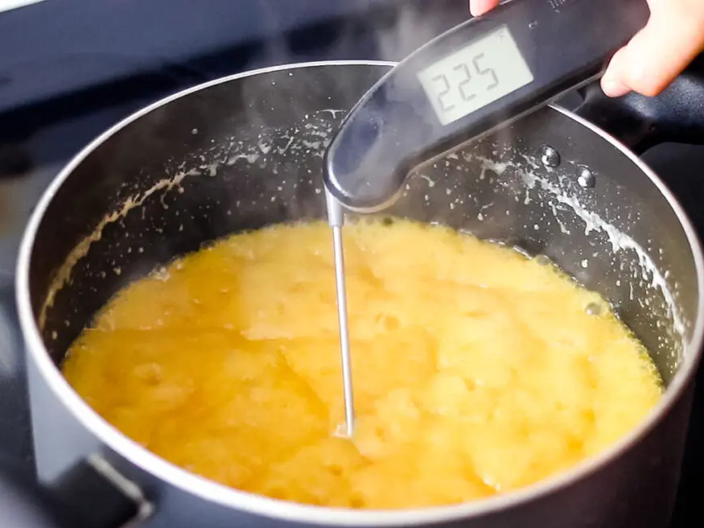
**What's the depth of the spot at pixel (700, 468) in this frame in inches? Tell me briefly.**
Approximately 20.4 inches.

**What's the depth of the pot rim at (312, 510) in this frame in inches? Tell me briefly.**
Roughly 15.3 inches from the viewpoint.

**Report the depth value at the thermometer metal probe at (343, 310). Use inches. Tell me briefly.**
It's roughly 20.3 inches from the lens.

**What's the as-the-crow-flies distance from the thermometer metal probe at (343, 310) to the pot rim at (312, 510) in inches? Tell me briefly.**
Just about 5.4 inches.

